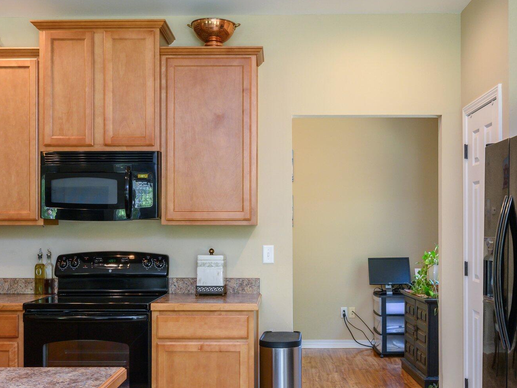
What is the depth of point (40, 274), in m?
4.00
